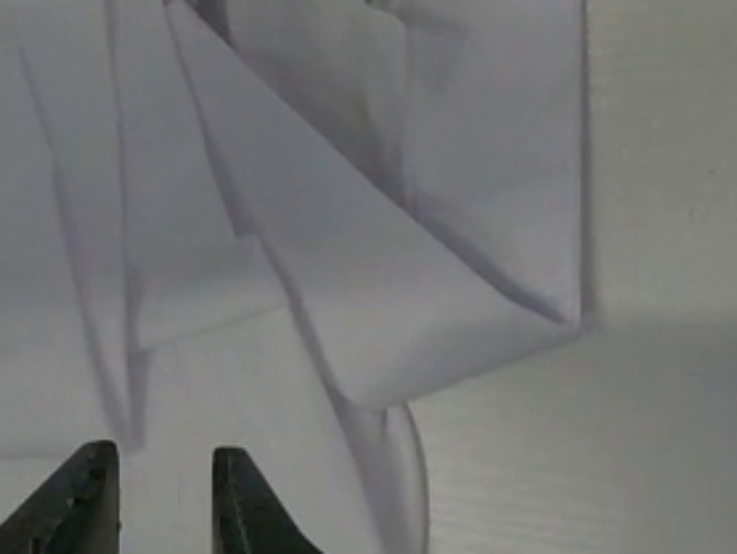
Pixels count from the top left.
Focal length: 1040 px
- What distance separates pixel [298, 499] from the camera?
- I'd say 25.5 centimeters.
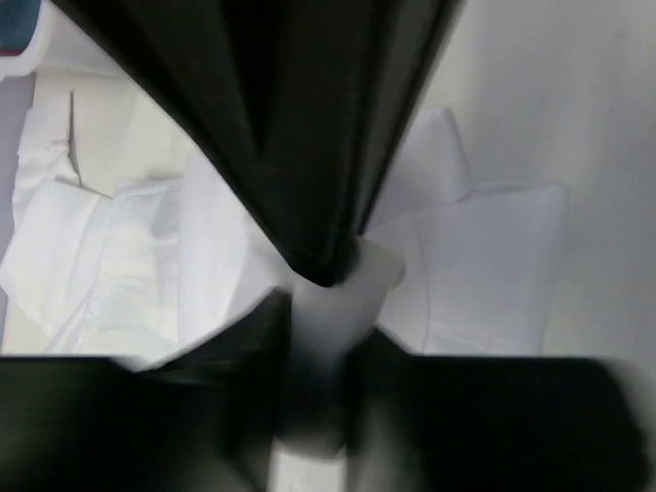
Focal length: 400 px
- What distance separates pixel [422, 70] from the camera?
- I'd say 6.8 centimeters.
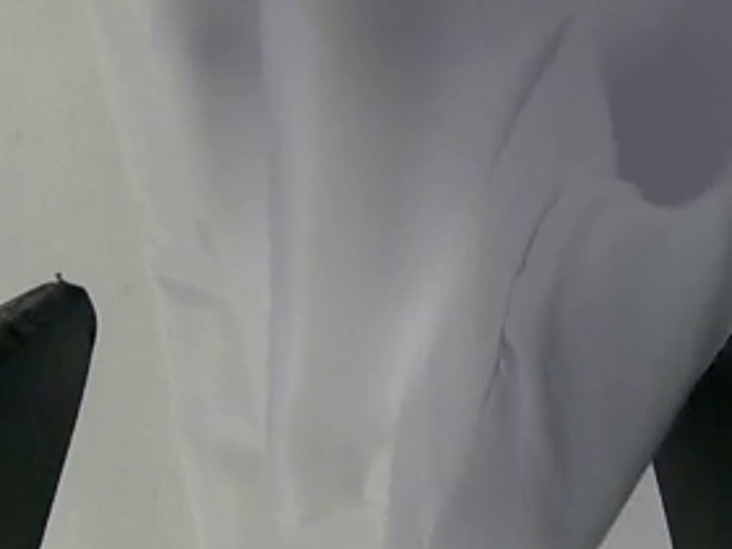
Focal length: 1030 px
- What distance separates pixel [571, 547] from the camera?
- I'd say 14.3 centimeters.
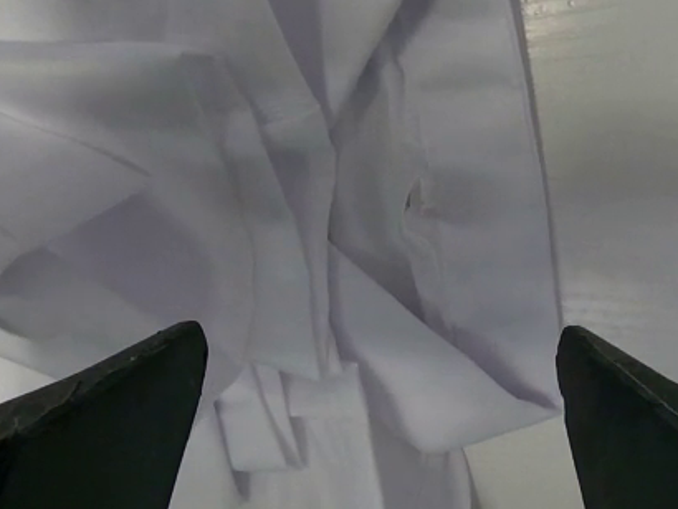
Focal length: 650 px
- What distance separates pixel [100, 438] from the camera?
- I'd say 10.4 centimeters.
